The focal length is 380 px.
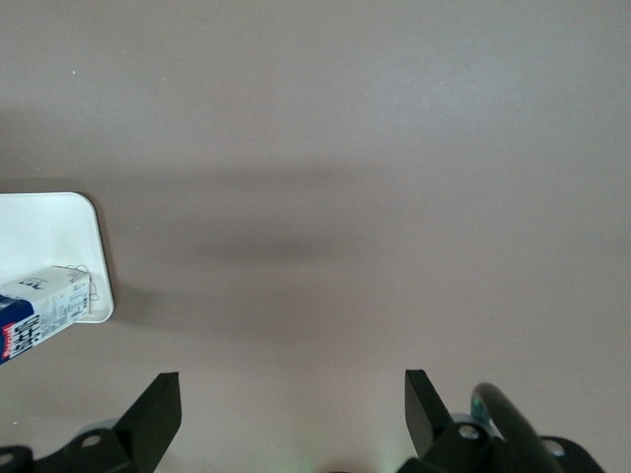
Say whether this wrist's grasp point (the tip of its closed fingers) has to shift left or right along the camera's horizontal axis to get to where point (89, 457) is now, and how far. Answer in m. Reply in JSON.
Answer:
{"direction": "left", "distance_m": 0.047}

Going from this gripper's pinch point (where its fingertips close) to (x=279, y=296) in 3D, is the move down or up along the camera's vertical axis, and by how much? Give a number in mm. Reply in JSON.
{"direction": "down", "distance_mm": 28}

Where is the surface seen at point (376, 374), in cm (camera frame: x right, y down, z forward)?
(9.1, 21.5, 59.8)

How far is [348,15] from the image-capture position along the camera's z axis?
0.459 metres

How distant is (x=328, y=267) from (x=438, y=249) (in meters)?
0.156

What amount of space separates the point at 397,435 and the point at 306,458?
170 millimetres

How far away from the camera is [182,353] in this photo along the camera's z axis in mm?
633

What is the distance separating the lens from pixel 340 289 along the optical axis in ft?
1.849

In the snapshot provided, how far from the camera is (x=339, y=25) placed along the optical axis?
46.4 centimetres

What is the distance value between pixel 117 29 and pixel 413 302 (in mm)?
550

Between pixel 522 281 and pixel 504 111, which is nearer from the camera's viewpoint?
pixel 504 111

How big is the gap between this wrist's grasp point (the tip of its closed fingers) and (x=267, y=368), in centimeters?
48.6

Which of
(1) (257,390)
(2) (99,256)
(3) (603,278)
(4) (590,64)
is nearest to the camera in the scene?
(4) (590,64)

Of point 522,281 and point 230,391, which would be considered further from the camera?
point 230,391

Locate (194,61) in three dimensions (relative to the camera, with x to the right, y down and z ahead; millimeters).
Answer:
(-162, -232, 498)

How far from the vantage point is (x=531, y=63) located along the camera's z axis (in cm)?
44.9

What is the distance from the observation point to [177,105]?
0.517m

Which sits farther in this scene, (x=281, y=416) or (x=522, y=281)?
(x=281, y=416)

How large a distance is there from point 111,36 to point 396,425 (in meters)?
0.712

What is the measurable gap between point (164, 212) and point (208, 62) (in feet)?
0.724

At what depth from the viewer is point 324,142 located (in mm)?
506

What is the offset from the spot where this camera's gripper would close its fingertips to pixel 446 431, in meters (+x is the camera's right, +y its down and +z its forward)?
(0.047, -0.005, -0.057)

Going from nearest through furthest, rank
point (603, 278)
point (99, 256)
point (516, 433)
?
point (516, 433) < point (603, 278) < point (99, 256)

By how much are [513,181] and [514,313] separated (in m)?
0.190

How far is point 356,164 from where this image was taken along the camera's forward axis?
509 millimetres

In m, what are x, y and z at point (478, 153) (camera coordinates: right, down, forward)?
(0.205, -0.109, 0.486)

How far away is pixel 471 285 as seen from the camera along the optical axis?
0.537 meters
